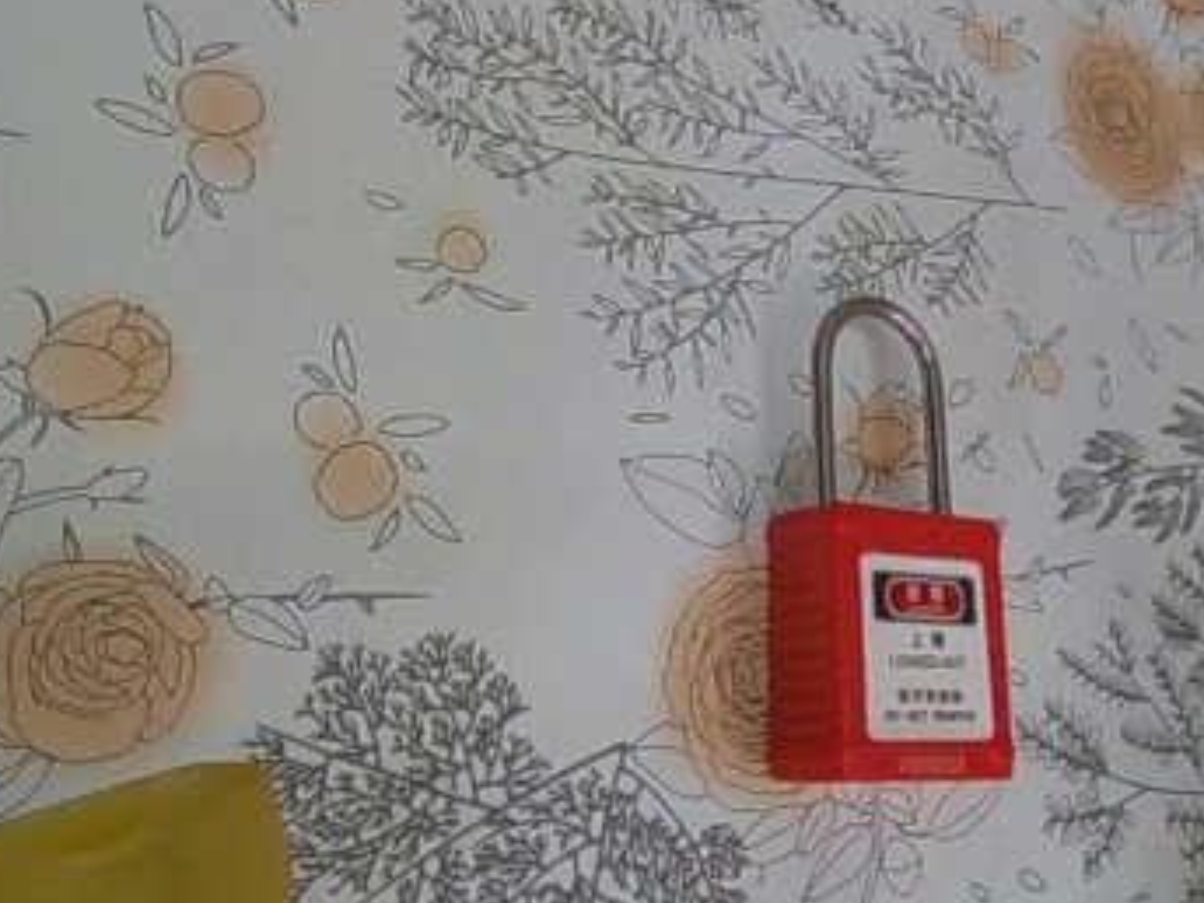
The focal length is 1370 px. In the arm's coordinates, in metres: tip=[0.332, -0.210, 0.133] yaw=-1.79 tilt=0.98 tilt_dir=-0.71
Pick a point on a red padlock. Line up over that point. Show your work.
Red padlock: pixel (890, 638)
Where the gripper would land: (277, 838)
Offset right in the picture ≈ 0.092 m
Offset up in the picture ≈ 0.031 m
Picture right, in the arm's axes = (cos(yaw), sin(yaw)) = (cos(-1.79), sin(-1.79)) = (-0.217, -0.976)
Picture up, in the arm's axes = (-sin(yaw), cos(yaw)) = (0.976, -0.217)
Move = offset right * picture right + offset up * picture up = 0.092 * (-0.217, -0.976) + 0.031 * (0.976, -0.217) = (0.010, -0.097) m
Goal = tip + move = (0.332, -0.210) + (0.010, -0.097) = (0.342, -0.307) m
Distance to move = sqrt(0.010^2 + (-0.097)^2) = 0.098 m
Lined up to begin with (within 0.02 m)? 0.098 >= 0.02, so no
